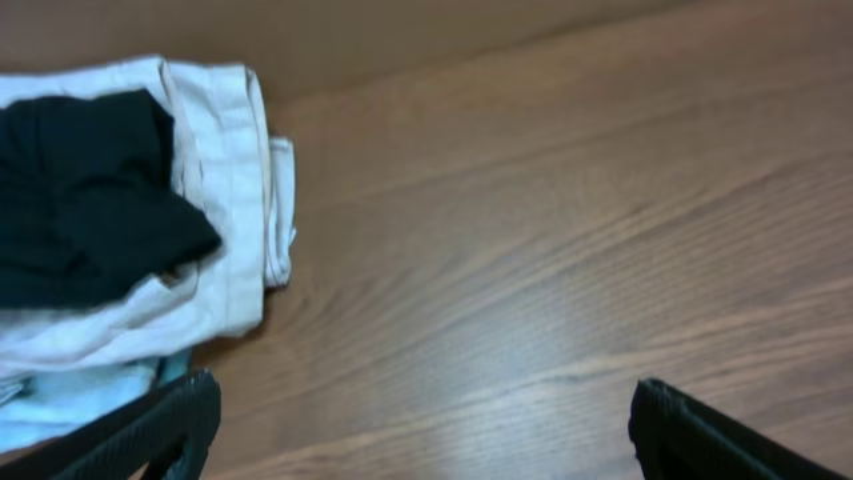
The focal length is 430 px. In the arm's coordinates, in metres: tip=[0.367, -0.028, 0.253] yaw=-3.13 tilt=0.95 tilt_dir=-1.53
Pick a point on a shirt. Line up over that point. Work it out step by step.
Shirt: pixel (79, 187)
Going straight down, the gripper lands at: (438, 451)
Error right in the image ≈ -0.254 m
Error up in the image ≈ 0.163 m
Image right, in the arm's axes = (cos(yaw), sin(yaw)) = (cos(-3.13), sin(-3.13)) = (-1.000, -0.012)
Image up, in the arm's axes = (-sin(yaw), cos(yaw)) = (0.012, -1.000)
Move = error right × image right + error up × image up = -0.254 × (-1.000, -0.012) + 0.163 × (0.012, -1.000) = (0.256, -0.160) m
Target = tip + move = (0.367, -0.028) + (0.256, -0.160) = (0.623, -0.188) m
Length of the move = √(0.256² + (-0.160)²) = 0.302 m
Lined up before moving (within 0.02 m)? 0.302 ≥ 0.02, so no
